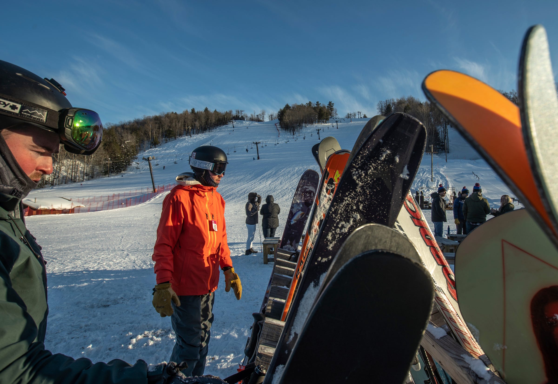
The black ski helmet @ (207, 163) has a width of 22 cm.
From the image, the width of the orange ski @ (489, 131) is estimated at 11 cm.
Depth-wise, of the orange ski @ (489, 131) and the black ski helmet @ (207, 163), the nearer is the orange ski.
